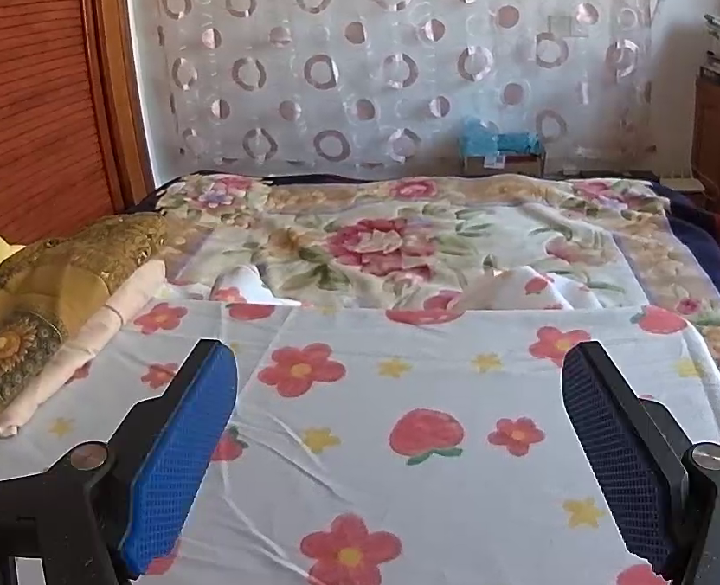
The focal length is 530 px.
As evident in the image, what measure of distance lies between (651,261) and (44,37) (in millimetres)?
1488

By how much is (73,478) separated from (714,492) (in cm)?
9.7

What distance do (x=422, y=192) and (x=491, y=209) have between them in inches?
8.80

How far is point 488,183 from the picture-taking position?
4.807ft

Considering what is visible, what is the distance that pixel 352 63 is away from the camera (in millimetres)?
1983

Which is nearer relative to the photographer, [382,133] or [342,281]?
[342,281]

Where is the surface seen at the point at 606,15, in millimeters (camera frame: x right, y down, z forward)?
(939, -1038, 1683)

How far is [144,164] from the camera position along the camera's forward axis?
2277 millimetres

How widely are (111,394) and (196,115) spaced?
6.699 feet

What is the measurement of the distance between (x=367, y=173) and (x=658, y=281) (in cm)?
145.8

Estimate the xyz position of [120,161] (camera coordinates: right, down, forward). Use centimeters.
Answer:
(-69.0, -35.0, 138.6)

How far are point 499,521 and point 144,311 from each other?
0.400m

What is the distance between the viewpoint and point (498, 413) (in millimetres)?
366

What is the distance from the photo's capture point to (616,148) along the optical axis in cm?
193.4

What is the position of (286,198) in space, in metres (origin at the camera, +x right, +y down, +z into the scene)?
(-0.205, -0.257, 1.464)

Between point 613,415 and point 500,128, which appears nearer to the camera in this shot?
point 613,415

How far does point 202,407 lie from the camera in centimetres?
9.7

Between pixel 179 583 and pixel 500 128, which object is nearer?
pixel 179 583

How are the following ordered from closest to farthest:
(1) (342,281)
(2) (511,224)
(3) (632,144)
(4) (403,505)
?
(4) (403,505)
(1) (342,281)
(2) (511,224)
(3) (632,144)

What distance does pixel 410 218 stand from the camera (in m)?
1.304

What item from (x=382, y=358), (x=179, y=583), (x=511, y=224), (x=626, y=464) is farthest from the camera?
(x=511, y=224)

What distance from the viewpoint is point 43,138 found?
1084 millimetres

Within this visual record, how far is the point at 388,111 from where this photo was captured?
2057mm
